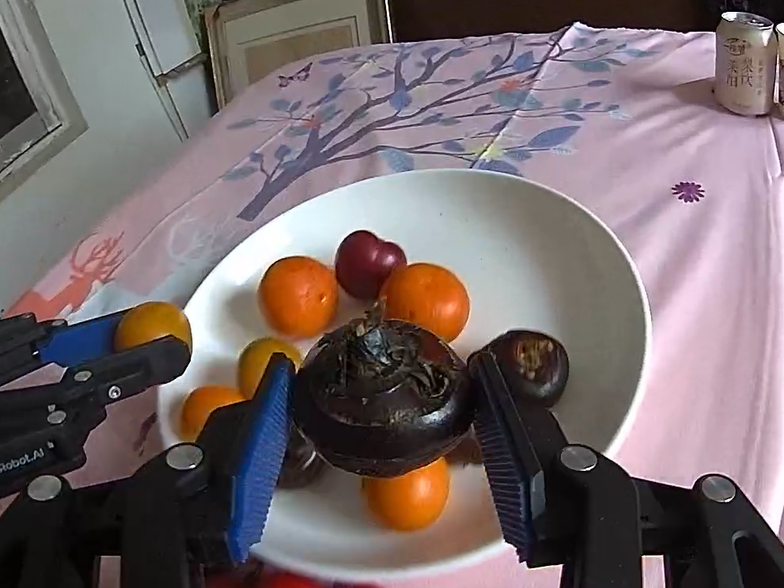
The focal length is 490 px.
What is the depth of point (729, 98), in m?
0.363
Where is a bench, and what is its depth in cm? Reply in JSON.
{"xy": [777, 297], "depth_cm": 21.1}
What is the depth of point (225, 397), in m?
0.214
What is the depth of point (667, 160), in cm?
33.7
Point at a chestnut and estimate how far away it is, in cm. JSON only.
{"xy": [385, 408], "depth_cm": 10.2}
